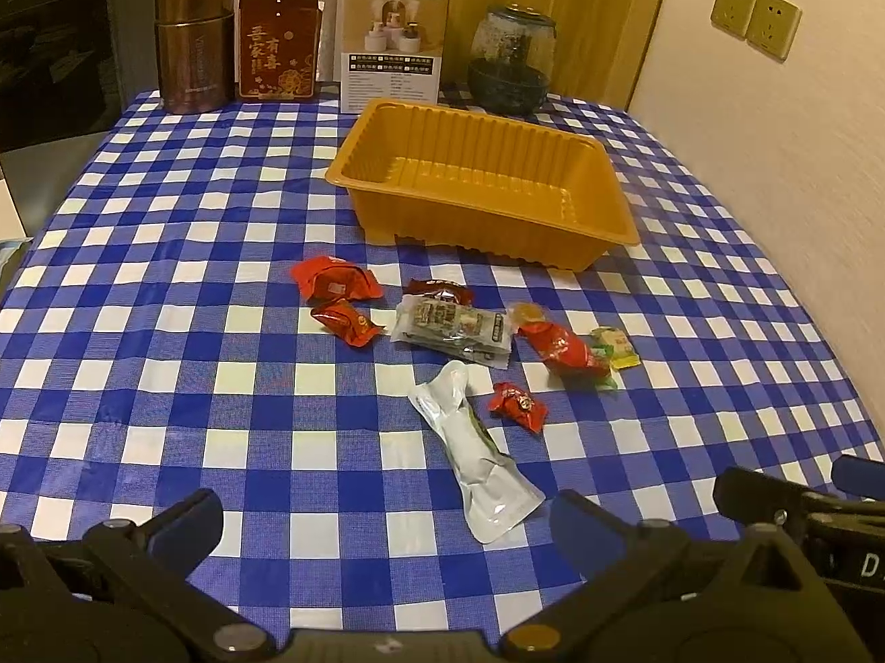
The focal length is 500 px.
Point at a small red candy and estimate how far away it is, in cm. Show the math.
Position in the image: (519, 405)
Opposite edges: (493, 395), (546, 419)
Size in the image = √((546 − 493)² + (419 − 395)²) = 58 px
Actual size ≈ 4.0 cm
Distance from the camera = focal length × actual size ÷ size in the image = 500 × 4.0 ÷ 58 = 34.5 cm
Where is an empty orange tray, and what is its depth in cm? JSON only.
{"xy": [596, 175], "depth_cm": 48.0}
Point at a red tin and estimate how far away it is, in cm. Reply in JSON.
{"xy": [278, 46], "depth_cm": 57.1}
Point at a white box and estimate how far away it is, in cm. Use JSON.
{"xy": [393, 46], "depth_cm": 55.8}
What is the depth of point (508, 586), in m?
0.262
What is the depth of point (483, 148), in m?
0.533
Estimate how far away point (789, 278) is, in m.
0.488
